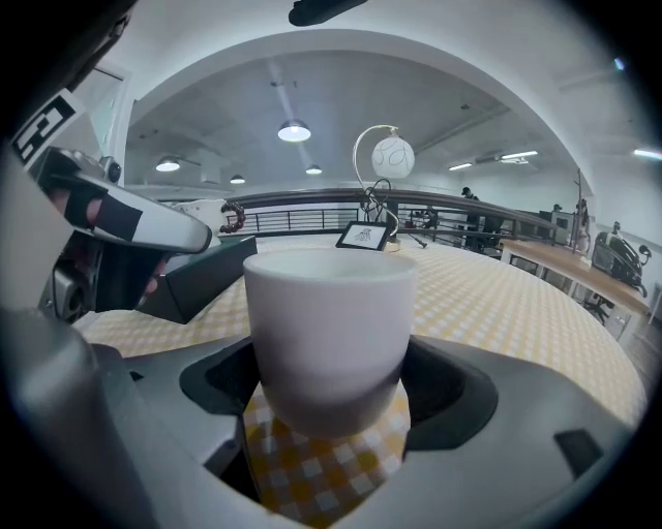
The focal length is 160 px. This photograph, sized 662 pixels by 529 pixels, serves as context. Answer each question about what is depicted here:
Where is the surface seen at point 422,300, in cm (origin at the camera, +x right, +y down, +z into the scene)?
(13.0, 5.6, 20.0)

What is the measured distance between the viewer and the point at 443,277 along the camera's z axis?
264 millimetres

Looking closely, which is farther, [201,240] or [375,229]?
[375,229]

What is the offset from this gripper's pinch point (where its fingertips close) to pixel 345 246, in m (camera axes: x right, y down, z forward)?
(0.051, -0.096, 0.347)

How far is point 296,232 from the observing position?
0.875 m

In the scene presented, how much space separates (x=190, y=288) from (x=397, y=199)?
0.909 meters

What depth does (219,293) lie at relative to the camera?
21.9 cm

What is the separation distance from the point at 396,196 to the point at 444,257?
528 mm

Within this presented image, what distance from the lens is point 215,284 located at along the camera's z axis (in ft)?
0.689

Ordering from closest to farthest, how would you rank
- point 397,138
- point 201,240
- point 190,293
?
point 201,240, point 190,293, point 397,138

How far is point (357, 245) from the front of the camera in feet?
1.430

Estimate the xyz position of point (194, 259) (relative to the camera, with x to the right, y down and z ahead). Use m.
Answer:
(-0.189, -0.002, 0.176)

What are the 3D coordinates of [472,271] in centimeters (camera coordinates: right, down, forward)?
(32.4, 2.3, 28.5)

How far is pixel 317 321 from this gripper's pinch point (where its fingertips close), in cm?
7.5

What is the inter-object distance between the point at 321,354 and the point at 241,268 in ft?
0.992

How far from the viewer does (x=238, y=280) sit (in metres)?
0.269

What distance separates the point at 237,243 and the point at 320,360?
0.974 feet

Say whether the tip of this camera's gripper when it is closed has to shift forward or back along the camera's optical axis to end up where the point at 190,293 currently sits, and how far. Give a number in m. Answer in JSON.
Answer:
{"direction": "forward", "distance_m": 0.052}

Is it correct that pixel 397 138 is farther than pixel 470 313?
Yes

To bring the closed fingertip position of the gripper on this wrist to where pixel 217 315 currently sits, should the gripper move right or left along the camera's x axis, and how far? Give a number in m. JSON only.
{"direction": "left", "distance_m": 0.139}

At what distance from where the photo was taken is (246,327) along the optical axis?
157mm

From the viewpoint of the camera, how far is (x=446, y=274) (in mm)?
275

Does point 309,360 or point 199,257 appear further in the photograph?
point 199,257

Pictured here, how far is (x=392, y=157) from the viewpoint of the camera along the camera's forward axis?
0.372 metres

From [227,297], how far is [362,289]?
0.814 feet

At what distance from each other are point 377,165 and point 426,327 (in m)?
0.451

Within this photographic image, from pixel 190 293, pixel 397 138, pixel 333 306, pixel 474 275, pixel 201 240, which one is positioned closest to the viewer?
pixel 333 306
